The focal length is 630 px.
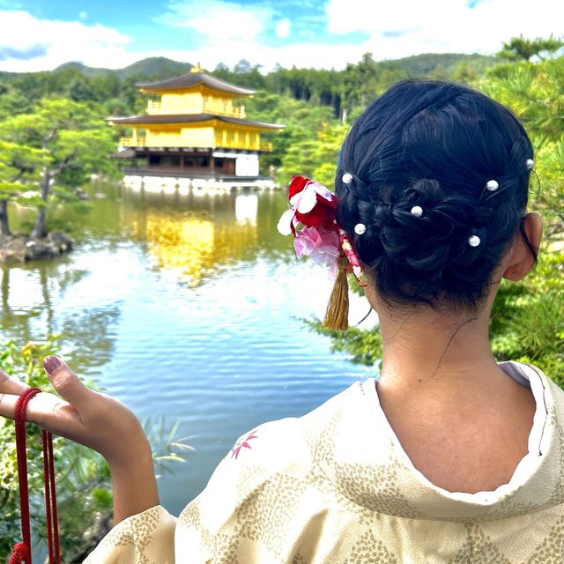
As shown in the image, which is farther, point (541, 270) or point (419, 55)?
point (541, 270)

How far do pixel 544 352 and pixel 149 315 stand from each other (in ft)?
11.5

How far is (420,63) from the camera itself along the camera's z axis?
37.5 inches

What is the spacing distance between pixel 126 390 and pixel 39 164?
5.05m

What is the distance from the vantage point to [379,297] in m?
0.52

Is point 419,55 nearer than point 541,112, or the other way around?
point 419,55

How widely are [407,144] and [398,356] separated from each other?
167mm

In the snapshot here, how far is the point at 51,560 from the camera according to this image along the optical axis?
0.60 m

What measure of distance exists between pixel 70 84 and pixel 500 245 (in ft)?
88.9

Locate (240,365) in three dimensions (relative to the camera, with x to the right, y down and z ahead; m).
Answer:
(-0.26, 0.52, 3.97)

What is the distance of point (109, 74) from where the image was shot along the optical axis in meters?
29.0

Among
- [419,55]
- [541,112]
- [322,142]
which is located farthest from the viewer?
[322,142]

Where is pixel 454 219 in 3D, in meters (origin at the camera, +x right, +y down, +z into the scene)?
(0.13, -0.05, 0.48)

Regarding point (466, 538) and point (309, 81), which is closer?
point (466, 538)

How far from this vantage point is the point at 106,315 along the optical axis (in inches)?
198

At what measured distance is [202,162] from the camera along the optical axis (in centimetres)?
1811

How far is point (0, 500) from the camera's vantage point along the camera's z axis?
184 cm

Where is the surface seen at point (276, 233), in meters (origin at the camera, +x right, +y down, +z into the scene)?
(-0.08, -0.70, 9.18)

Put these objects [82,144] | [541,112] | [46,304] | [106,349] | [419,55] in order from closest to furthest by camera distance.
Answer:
[419,55] < [541,112] < [106,349] < [46,304] < [82,144]

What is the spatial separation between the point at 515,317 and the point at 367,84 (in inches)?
990

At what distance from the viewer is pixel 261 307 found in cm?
532

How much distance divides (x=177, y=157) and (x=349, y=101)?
1293 cm

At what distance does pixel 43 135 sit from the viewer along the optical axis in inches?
318
